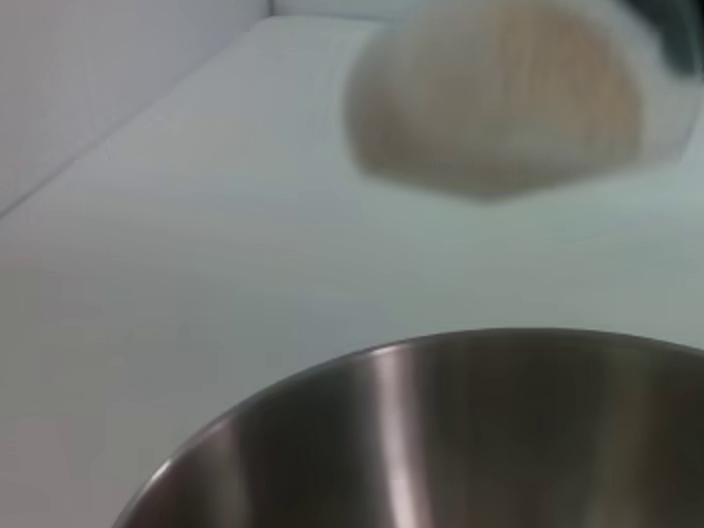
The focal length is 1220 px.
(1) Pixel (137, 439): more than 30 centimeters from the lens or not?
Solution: yes
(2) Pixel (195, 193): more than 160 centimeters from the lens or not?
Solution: no
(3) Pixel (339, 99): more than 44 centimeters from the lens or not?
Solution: yes
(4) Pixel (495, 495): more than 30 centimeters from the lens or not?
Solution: yes
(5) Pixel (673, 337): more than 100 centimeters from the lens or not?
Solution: no
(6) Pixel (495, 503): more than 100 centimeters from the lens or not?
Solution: no
